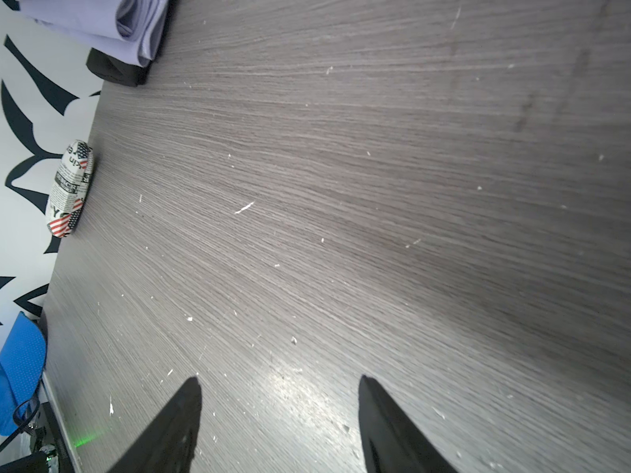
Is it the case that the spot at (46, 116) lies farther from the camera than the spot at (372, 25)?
Yes
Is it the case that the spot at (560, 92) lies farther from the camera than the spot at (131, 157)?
No
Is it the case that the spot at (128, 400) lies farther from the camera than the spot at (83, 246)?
No
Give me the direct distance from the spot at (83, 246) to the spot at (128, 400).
10.1 in
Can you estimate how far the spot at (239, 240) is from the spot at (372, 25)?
7.2 in
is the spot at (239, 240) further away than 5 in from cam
Yes
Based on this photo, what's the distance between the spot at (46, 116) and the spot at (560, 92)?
26.9 in
